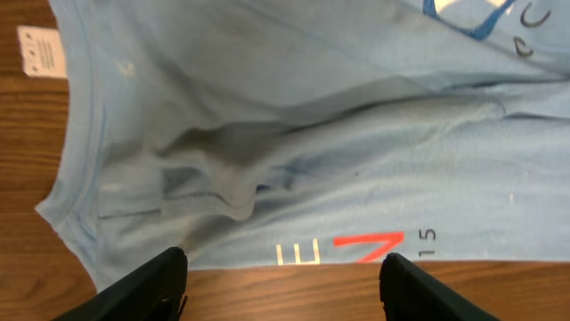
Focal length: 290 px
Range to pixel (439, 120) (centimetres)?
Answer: 18.5 cm
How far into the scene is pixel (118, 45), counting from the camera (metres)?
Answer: 0.164 m
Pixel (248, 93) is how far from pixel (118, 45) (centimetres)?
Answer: 7.8 cm
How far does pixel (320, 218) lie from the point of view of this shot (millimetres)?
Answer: 218 mm
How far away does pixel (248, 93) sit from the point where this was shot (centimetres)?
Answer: 17.7 cm
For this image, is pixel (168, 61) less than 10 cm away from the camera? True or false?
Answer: false
